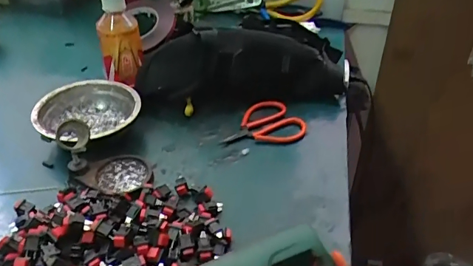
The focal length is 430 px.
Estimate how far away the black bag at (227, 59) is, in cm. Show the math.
Opposite edges: (140, 70), (343, 68)
Real size ≈ 28.1 cm
Size in the image = √((343 − 140)² + (70 − 68)²) = 203 px
Depth = focal length × real size / size in the image = 430 × 28.1 / 203 = 59.5 cm
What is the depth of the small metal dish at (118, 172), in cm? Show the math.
Opposite edges: (75, 179), (150, 166)
Real size ≈ 8.5 cm
Size in the image = √((150 − 75)² + (179 − 166)²) = 76 px
Depth = focal length × real size / size in the image = 430 × 8.5 / 76 = 48.1 cm
